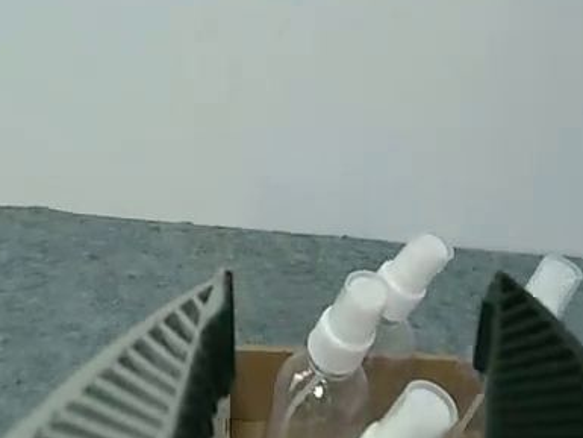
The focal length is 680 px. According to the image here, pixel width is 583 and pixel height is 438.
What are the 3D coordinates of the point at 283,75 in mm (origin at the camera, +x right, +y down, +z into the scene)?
(-5, -103, 485)

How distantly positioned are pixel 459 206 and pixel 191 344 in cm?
47.0

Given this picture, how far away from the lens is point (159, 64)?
1.578ft

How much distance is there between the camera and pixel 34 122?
0.509 m

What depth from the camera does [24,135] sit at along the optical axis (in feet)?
1.689

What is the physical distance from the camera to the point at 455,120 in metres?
0.507

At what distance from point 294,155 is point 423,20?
14.0 centimetres

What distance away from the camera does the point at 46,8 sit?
0.458 m

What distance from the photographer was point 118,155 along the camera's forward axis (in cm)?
52.3

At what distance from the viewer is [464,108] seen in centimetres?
50.1

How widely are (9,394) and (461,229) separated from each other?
358 mm

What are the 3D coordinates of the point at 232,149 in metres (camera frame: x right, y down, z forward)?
(-0.045, -0.053, 0.521)

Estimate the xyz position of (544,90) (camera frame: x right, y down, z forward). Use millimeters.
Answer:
(185, -94, 491)

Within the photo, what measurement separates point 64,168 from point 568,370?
19.10 inches

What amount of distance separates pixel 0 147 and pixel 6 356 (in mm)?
204

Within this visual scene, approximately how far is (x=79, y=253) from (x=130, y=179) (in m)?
0.099

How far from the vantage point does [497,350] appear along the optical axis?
0.104 metres

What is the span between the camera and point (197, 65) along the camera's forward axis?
482 millimetres
